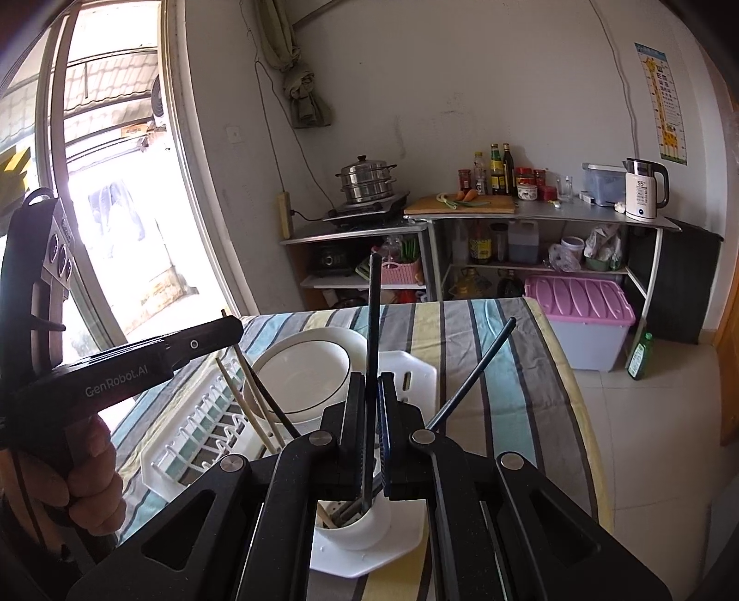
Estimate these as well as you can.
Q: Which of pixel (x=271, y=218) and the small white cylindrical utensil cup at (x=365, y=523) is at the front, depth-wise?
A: the small white cylindrical utensil cup at (x=365, y=523)
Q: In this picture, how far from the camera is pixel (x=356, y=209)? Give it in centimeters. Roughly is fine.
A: 120 centimeters
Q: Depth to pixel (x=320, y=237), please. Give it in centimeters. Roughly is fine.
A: 124 centimeters
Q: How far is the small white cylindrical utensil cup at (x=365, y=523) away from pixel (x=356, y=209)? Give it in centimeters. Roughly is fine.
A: 120 centimeters
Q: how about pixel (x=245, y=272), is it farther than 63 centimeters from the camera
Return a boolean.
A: true
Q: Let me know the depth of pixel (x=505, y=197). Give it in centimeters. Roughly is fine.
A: 107 centimeters
